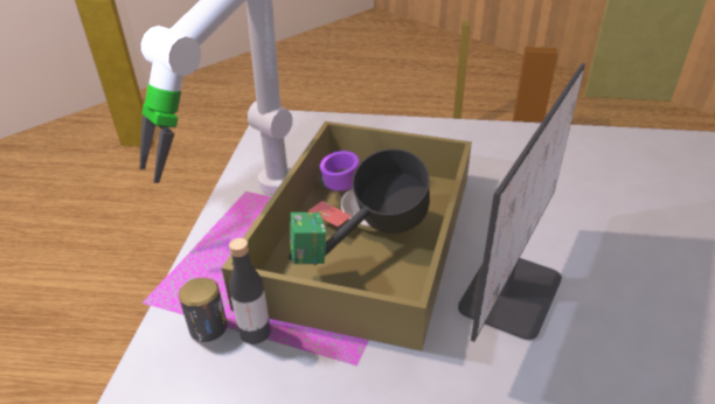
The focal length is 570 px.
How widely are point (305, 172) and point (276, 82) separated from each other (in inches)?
9.10

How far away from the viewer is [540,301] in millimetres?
1171

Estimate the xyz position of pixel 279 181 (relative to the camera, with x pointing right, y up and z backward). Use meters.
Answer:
(-0.198, 0.052, -1.495)

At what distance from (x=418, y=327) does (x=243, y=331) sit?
0.33 meters

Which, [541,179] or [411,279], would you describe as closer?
[541,179]

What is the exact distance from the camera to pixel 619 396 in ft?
3.27

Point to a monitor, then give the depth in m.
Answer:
(516, 228), 0.991 m

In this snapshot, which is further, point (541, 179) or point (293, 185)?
point (293, 185)

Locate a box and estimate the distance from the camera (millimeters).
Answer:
[307,238], 1112 millimeters

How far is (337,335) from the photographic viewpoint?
1.12 metres

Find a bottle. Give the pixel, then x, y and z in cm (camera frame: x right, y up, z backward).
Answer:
(248, 295), at (-19.4, -16.9, -103.5)

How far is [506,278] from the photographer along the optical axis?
1.06m

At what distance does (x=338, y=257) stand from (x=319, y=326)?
8.30 inches

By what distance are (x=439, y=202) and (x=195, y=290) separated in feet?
2.16

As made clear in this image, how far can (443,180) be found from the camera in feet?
5.06

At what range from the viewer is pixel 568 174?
5.120 feet

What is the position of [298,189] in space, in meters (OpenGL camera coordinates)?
(-0.143, 0.029, -1.417)

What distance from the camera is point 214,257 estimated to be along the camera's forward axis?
4.322 ft

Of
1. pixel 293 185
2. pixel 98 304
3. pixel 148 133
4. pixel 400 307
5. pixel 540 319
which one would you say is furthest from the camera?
pixel 98 304

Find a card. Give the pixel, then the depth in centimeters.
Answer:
(330, 214), 134.5 centimeters

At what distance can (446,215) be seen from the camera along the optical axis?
1231 mm
